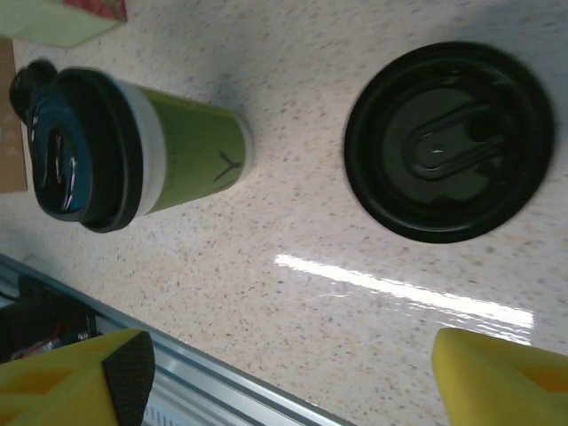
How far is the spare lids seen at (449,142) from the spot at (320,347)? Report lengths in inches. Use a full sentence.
Taking depth into account, the spare lids seen at (449,142) and the spot at (320,347) are 6.9 in apart.
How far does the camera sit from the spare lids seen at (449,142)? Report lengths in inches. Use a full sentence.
Looking through the camera, the spare lids seen at (449,142) are about 6.6 in away.
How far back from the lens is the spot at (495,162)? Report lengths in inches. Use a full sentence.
Looking through the camera, the spot at (495,162) is about 6.3 in away.
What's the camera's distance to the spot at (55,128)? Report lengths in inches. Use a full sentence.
The distance between the camera and the spot at (55,128) comes out to 6.9 in.
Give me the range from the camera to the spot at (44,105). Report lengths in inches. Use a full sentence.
Relative to the camera, the spot at (44,105) sits at a depth of 7.0 in.
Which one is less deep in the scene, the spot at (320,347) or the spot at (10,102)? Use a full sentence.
Depth-wise, of the spot at (320,347) and the spot at (10,102), the nearer is the spot at (320,347).
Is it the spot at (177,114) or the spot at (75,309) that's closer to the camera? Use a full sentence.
Checking the spot at (177,114) against the spot at (75,309), the one with less depth is the spot at (177,114).
